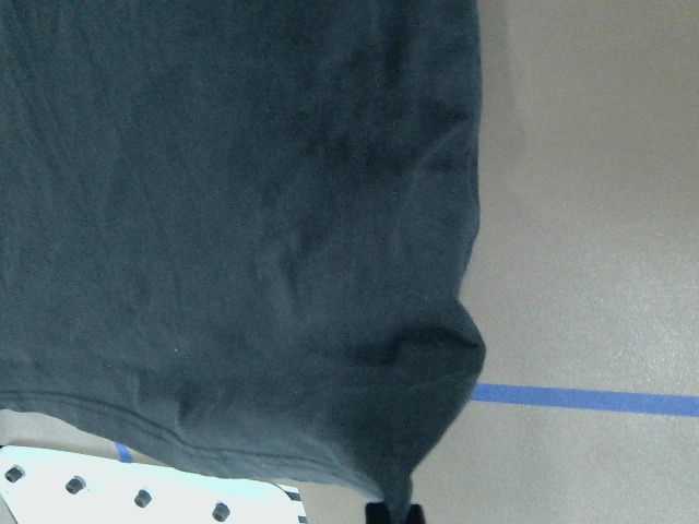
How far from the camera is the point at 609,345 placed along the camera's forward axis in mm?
205

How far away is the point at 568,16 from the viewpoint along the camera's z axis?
0.163 meters

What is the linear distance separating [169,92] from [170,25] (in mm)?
27

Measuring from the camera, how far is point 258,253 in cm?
23.4

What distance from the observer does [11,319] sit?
0.312 meters

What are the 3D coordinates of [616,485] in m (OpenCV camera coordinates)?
(0.122, 0.103, 0.231)

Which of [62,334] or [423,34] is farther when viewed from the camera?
[62,334]

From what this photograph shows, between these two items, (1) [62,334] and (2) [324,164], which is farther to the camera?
(1) [62,334]

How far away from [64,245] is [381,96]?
7.70 inches

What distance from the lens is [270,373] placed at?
0.841ft

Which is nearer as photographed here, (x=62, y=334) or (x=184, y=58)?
(x=184, y=58)

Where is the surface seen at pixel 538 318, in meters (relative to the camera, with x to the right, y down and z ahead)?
(0.078, 0.024, 0.210)

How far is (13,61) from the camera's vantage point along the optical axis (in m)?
0.230

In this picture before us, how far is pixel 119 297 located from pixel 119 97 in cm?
10.9

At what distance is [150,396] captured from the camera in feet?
0.955

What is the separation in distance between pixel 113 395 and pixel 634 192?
0.295 meters

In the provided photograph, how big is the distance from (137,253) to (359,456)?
0.154 m

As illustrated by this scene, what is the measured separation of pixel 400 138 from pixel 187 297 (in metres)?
0.140

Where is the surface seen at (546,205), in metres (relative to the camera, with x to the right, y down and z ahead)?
(0.074, -0.021, 0.190)

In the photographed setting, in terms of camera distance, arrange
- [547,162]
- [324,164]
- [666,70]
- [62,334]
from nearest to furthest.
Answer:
[666,70]
[547,162]
[324,164]
[62,334]

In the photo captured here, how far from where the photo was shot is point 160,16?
0.202m

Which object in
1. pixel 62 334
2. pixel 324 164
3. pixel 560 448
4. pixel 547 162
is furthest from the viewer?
pixel 62 334

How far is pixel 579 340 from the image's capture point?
0.208 meters
